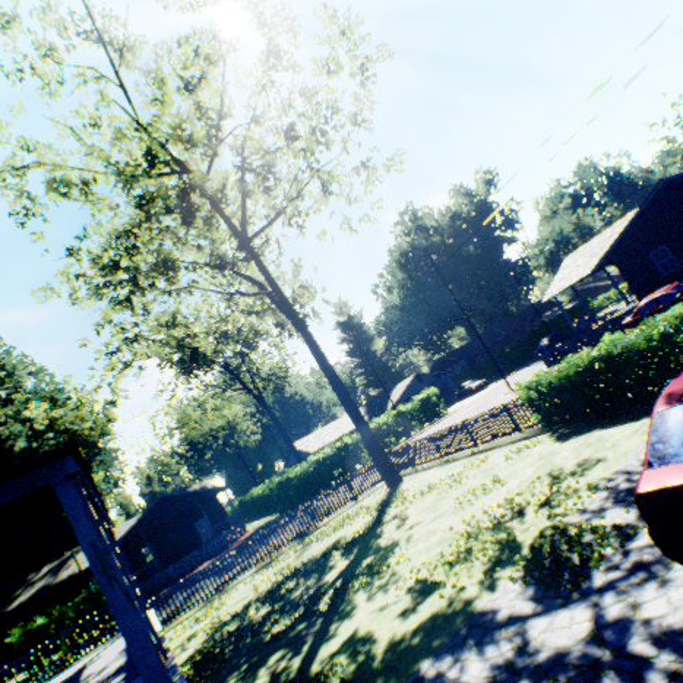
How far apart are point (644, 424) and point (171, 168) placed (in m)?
19.0

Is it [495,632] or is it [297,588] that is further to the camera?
[297,588]

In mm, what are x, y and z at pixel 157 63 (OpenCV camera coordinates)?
(-6628, -9996, 17722)

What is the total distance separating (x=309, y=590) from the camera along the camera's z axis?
12.3 meters

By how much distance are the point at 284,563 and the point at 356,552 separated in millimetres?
5701

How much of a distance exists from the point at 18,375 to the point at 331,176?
61.3 m

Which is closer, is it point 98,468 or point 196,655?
point 196,655

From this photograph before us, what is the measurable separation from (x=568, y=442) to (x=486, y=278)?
223ft

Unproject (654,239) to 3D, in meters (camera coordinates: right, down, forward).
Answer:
(18.61, -5.97, 27.42)

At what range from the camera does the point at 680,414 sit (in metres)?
4.90

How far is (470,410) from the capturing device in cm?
3668

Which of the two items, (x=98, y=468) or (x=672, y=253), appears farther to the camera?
(x=98, y=468)

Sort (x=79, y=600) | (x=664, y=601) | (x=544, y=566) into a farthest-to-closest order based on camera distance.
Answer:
(x=79, y=600), (x=544, y=566), (x=664, y=601)

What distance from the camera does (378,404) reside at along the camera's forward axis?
212ft

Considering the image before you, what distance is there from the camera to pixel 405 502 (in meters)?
16.2

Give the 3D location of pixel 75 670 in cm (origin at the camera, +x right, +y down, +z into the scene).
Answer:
(-809, 1009, 1410)

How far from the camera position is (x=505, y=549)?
7922 millimetres

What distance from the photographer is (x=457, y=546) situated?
9.24 meters

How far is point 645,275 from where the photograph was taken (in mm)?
28443

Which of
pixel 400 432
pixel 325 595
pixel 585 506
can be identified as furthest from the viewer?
pixel 400 432

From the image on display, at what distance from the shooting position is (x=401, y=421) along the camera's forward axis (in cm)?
4520

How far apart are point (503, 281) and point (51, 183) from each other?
231 feet

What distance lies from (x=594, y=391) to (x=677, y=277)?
789 inches
